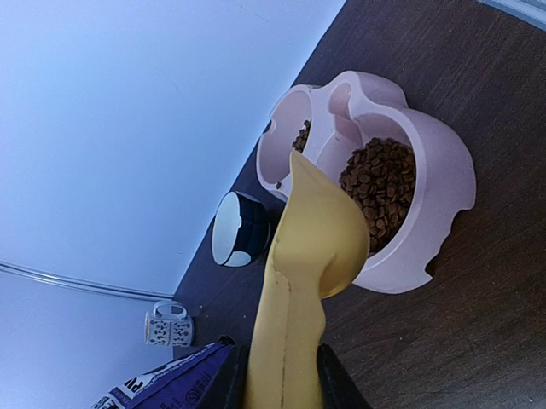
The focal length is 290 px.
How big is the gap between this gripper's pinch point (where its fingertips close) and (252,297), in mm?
356

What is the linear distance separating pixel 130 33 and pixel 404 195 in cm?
47.0

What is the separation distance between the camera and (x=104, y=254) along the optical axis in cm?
78.2

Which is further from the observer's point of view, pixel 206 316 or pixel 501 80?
pixel 206 316

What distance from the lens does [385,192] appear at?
221mm

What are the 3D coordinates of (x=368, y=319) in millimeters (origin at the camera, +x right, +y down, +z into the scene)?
(82, 105, 235)

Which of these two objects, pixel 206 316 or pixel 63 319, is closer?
pixel 206 316

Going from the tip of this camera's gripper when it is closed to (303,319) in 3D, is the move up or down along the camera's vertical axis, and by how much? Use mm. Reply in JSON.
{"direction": "up", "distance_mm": 18}

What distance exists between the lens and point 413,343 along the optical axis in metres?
0.190

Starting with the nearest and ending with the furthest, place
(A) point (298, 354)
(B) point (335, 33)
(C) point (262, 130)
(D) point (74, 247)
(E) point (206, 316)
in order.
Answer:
(A) point (298, 354) < (B) point (335, 33) < (C) point (262, 130) < (E) point (206, 316) < (D) point (74, 247)

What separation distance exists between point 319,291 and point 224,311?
1.559 feet

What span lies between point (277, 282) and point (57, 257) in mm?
999

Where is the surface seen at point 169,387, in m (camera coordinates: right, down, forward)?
(-0.145, 0.248, 0.315)

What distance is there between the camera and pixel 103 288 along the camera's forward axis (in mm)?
900

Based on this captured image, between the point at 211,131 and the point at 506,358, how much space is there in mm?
562

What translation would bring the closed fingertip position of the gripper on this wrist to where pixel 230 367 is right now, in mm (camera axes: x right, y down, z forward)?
(-15, -7, -18)

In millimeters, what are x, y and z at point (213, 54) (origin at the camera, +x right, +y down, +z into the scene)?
(-108, -251, 441)

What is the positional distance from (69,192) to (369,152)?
692 mm

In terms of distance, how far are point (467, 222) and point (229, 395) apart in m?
0.190

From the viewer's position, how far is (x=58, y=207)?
61.5 cm

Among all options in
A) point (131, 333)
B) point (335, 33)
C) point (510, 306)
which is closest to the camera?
point (510, 306)

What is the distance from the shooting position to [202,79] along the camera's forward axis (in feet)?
1.544

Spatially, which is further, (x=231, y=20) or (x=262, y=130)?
(x=262, y=130)

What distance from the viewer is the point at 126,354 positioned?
79.9 centimetres

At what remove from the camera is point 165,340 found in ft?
2.051

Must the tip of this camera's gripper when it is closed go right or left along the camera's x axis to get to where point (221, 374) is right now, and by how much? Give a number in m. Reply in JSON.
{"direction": "left", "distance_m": 0.018}

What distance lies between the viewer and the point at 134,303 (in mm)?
945
